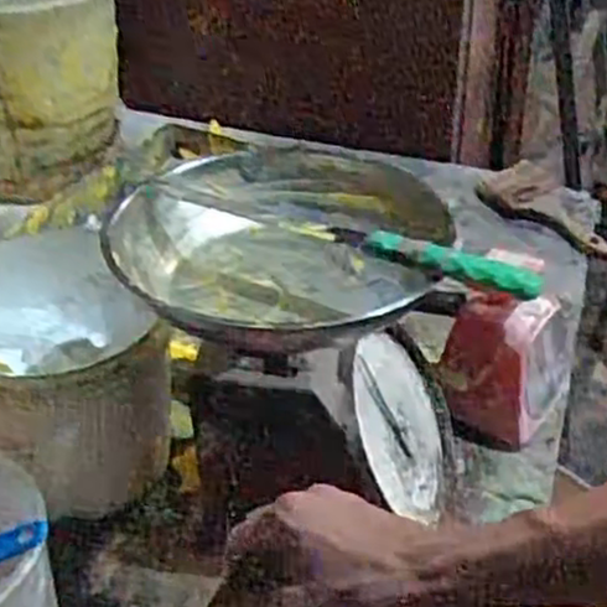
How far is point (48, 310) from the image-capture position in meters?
0.838

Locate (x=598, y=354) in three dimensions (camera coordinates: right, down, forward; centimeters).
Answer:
(63.4, 11.0, 188.8)

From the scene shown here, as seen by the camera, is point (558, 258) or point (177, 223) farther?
point (558, 258)

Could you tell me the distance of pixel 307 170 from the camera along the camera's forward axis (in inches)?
28.80

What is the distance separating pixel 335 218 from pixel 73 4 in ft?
1.731

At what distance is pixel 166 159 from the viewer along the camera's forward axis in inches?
49.09

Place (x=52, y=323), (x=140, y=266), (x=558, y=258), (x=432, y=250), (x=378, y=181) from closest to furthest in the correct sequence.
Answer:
(x=432, y=250), (x=140, y=266), (x=378, y=181), (x=52, y=323), (x=558, y=258)

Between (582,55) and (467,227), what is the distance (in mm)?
1871

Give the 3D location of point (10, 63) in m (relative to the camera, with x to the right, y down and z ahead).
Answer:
(-0.335, -0.276, 1.062)

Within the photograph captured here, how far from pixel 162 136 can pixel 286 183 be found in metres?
0.550

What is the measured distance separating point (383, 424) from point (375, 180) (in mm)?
206

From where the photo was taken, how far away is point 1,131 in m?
1.115

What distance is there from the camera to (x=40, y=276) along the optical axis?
0.844 meters

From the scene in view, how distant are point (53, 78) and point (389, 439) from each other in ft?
2.071

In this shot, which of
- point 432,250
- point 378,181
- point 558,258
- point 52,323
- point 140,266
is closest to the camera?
point 432,250

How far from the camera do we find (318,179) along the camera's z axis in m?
0.729

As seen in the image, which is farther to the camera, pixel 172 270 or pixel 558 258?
pixel 558 258

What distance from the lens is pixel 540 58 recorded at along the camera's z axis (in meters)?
2.609

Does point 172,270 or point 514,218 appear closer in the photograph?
point 172,270

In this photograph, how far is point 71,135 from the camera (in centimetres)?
115.5

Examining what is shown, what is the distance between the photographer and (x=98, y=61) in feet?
3.710

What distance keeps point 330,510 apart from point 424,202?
326mm

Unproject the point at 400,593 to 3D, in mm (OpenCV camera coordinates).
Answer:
(46, 137, 426)
